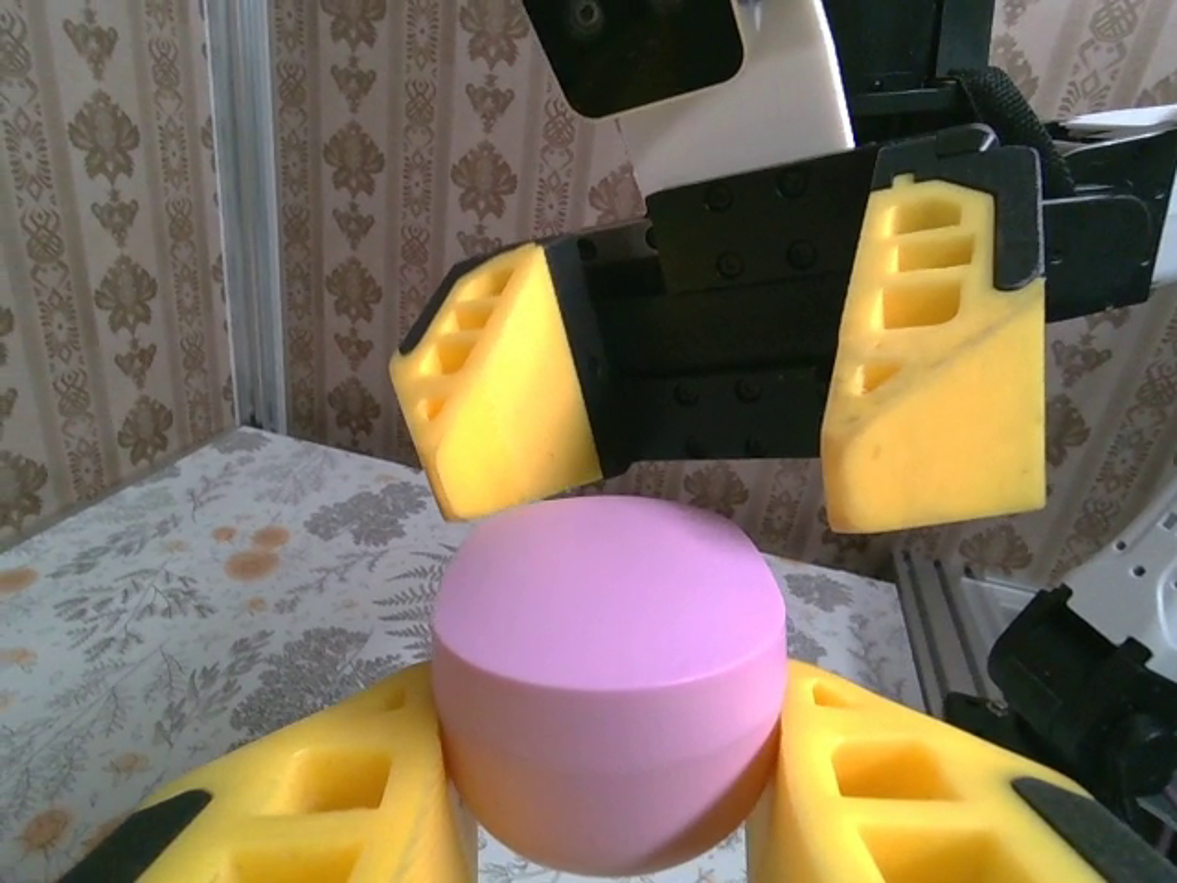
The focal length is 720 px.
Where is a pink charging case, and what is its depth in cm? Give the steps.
Pixel: (611, 626)
Endpoints: (434, 686), (784, 686)
Size in the image = 784 - 434 = 350 px
True size ≈ 3.5 cm
Distance from the camera = focal length · true size / size in the image = 720 · 3.5 / 350 = 7.2 cm
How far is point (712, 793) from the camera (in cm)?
6.8
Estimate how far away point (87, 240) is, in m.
0.60
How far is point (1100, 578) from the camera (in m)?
0.38
